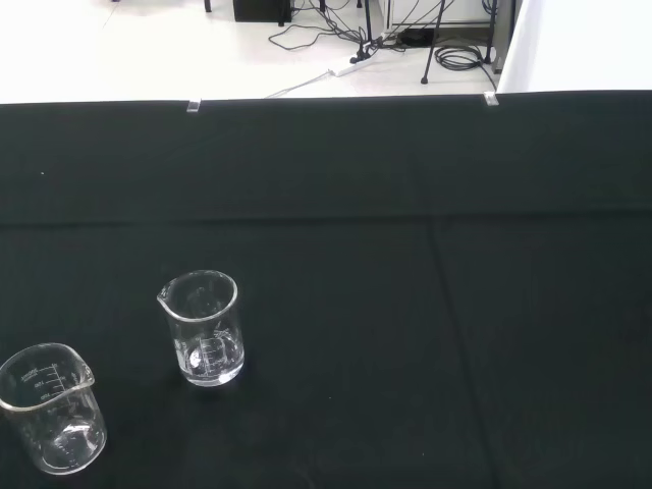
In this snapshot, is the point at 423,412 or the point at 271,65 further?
the point at 271,65

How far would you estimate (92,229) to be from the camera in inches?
31.20

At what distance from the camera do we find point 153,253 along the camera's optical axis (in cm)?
75.8

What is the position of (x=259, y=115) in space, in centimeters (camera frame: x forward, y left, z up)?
(101.7, 11.4, 21.2)

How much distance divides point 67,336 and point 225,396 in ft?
0.626

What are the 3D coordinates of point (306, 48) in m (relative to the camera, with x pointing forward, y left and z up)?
(2.899, 0.106, 0.916)

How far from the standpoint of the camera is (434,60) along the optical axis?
2811 millimetres

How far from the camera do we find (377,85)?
8.622ft

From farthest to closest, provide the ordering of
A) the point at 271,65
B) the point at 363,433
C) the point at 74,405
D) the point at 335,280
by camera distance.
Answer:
the point at 271,65
the point at 335,280
the point at 363,433
the point at 74,405

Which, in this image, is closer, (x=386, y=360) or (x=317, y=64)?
(x=386, y=360)

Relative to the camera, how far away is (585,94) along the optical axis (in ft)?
3.503

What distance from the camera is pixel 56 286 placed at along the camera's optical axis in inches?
28.11

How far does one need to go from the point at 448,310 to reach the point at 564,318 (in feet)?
0.403

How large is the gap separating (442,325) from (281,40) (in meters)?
2.560

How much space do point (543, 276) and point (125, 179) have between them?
0.569 meters

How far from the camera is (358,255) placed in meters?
0.754

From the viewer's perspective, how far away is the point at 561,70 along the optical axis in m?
1.700

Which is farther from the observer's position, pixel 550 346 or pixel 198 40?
pixel 198 40

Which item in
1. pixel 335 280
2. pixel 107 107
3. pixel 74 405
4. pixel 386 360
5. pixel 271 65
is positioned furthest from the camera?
pixel 271 65

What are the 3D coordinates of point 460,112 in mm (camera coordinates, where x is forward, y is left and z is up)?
(1023, -216, 218)

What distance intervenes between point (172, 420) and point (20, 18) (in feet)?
10.558

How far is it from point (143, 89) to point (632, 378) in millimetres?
2376

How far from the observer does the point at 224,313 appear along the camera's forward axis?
55.6cm
